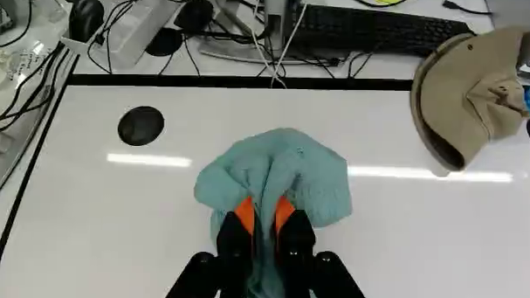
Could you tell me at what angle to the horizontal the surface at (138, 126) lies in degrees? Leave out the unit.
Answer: 0
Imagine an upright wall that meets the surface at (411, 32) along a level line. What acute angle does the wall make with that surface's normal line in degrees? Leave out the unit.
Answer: 2
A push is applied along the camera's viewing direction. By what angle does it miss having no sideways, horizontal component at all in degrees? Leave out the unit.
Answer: 25
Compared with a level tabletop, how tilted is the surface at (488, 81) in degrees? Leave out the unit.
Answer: 6
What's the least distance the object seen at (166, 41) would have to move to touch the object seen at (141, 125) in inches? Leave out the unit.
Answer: 5.1
